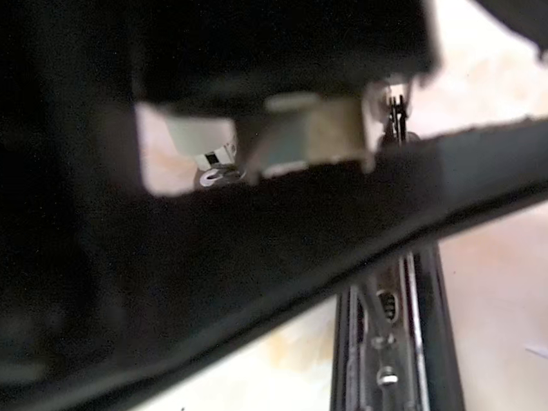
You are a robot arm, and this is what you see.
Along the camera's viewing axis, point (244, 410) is 13.1 cm out.
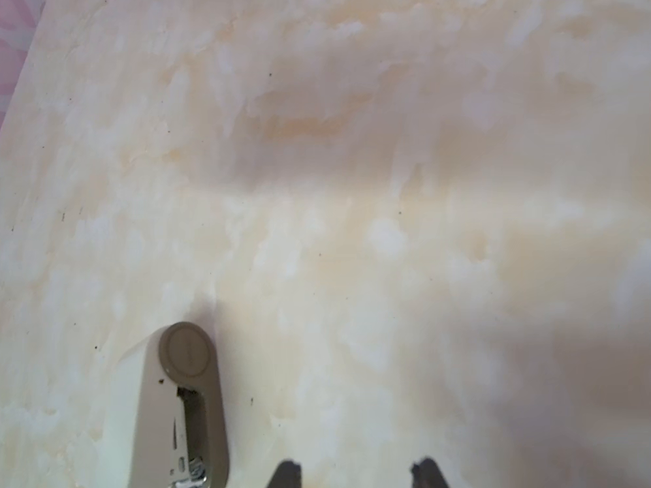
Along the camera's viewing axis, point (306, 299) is 17.1 cm out.
